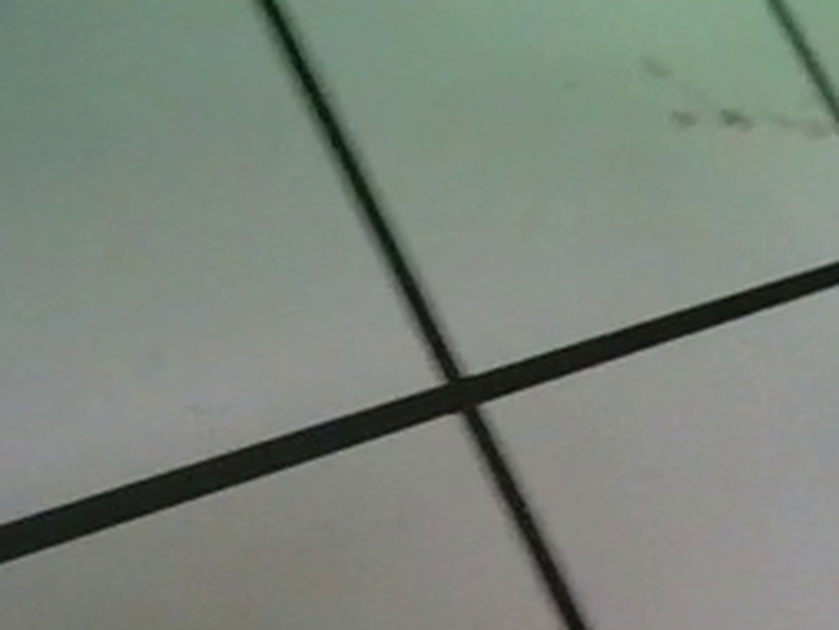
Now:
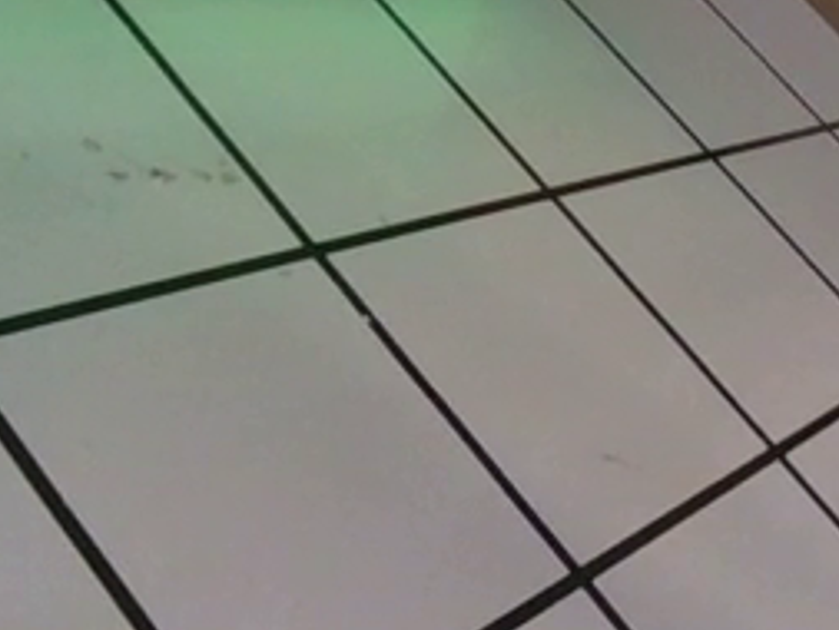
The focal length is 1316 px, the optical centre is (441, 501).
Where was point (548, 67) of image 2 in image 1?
out of view
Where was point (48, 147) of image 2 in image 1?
[600, 71]
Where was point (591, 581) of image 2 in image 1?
out of view
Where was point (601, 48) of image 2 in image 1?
out of view
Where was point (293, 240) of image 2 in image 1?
out of view
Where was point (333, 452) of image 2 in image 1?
out of view
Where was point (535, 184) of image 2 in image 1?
out of view
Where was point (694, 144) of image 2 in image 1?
out of view
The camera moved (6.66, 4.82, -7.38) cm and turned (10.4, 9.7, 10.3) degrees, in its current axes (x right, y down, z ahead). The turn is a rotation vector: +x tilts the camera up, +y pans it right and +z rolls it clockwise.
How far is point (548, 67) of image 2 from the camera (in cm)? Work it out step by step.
Same point in image 1: out of view, so can't triangulate
Estimated depth ≈ 43.1 cm
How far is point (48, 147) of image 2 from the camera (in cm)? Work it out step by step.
Same point in image 1: (600, 71)
Lens distortion: small
With the camera's turn undone = (600, 71) rotated by (-10.4, -9.7, -10.3) degrees = (320, 322)
Parallax in x = 320 - 48 = 272 px
Pixels from centre = 320 - 441 = -121 px
Depth = (focal length * move right - pixels from centre * move ahead) / parallax = (1316 * 6.66 - (-121) * (-7.38)) / 272 = (8764.56 - 892.98) / 272 = 7871.58 / 272 = 28.9 cm
